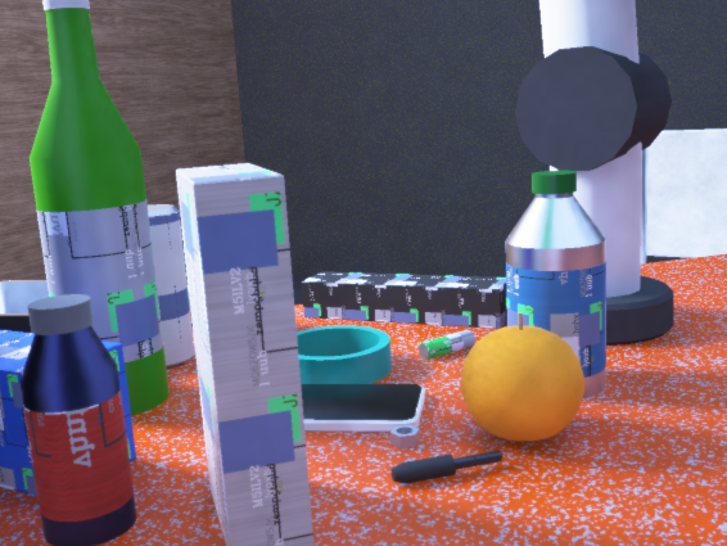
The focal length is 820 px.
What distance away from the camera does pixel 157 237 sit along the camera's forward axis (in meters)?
0.659

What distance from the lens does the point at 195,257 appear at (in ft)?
1.225

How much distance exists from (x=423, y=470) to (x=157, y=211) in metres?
0.327

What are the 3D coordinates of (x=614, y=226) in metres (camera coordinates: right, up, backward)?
(0.207, 0.038, -0.679)

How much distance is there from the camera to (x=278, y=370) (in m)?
0.371

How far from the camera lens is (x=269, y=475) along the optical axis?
0.379 m

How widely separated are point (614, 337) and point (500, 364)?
22.9cm

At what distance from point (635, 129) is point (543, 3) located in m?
0.132

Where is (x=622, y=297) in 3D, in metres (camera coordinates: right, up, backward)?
(0.216, -0.020, -0.688)

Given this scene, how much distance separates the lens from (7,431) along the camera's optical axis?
0.468 meters

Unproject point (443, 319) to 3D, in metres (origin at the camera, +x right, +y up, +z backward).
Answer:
(0.074, -0.043, -0.761)

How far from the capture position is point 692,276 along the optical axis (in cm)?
88.9

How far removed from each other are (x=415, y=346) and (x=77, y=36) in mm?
362

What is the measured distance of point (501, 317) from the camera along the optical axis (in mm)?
744

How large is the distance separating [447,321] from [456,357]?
0.308ft

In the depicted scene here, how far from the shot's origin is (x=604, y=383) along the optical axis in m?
0.582

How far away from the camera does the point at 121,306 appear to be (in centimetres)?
57.0
